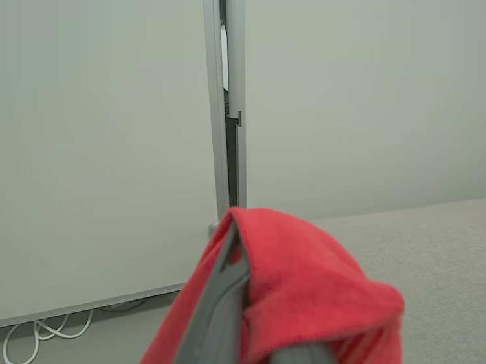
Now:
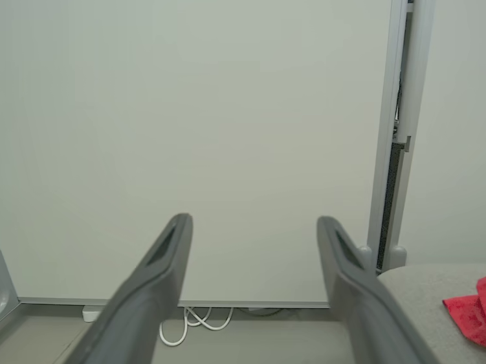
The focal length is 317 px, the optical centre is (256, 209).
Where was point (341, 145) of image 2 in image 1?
[175, 124]
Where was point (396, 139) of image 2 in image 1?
[229, 114]
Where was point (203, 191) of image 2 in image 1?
[23, 187]
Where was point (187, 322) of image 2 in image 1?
[39, 337]
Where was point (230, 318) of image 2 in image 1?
[90, 321]
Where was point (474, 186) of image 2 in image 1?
[304, 155]
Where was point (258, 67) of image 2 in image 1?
[64, 40]
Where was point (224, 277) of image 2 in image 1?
[72, 279]
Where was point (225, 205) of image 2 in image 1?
[55, 200]
